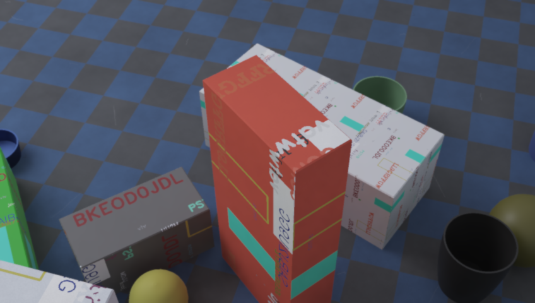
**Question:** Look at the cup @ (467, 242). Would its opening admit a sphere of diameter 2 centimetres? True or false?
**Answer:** True

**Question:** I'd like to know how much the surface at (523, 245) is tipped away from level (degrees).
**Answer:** 63 degrees

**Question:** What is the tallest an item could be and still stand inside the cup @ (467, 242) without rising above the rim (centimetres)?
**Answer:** 5 centimetres

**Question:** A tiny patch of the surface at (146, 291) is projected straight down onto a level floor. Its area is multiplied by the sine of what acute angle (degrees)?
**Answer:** 69 degrees

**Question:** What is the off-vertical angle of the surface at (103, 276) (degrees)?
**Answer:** 0 degrees

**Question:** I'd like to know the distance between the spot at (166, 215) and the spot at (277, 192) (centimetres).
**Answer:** 15 centimetres

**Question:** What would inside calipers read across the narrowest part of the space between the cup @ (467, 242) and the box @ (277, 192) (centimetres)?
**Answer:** 8 centimetres

